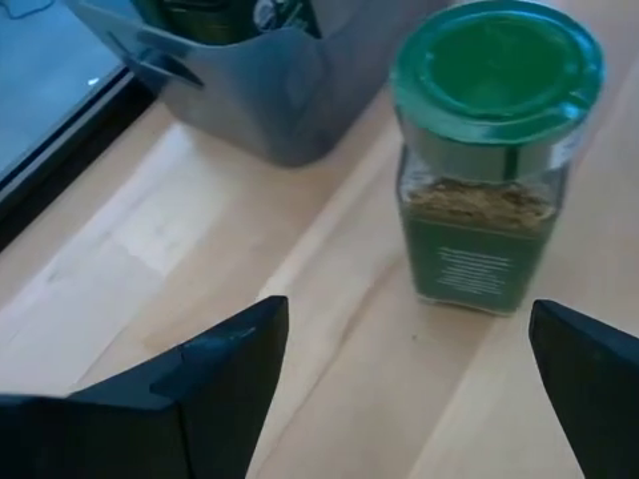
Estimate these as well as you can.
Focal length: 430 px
**Estimate the distance from the camera to the spot at pixel (306, 262). [centimeters]**
around 20.1 centimeters

**Estimate the distance from the camera to the spot at pixel (627, 140). [centimeters]**
around 18.6 centimeters

**Estimate the distance from the camera to the spot at pixel (109, 84). [centimeters]**
around 27.0 centimeters

**Estimate the distance from the camera to the spot at pixel (185, 298). [centimeters]**
around 20.9 centimeters

**Estimate the distance from the camera to the spot at pixel (95, 65). [centimeters]**
around 185.3 centimeters

**Estimate the distance from the camera to the spot at pixel (409, 329). [centimeters]**
around 17.4 centimeters

